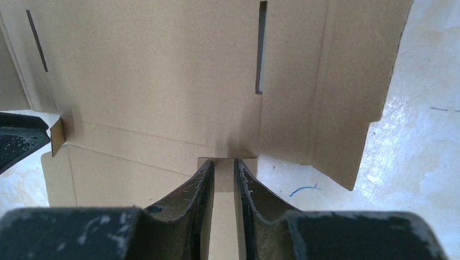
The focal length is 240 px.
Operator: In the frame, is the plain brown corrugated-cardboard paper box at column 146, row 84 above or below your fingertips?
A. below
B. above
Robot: B
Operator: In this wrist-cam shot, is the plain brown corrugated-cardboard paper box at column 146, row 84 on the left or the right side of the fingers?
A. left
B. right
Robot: A
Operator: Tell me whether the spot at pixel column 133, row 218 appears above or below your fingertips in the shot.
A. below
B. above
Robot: A
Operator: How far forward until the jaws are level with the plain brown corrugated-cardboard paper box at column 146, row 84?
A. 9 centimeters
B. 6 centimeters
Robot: B
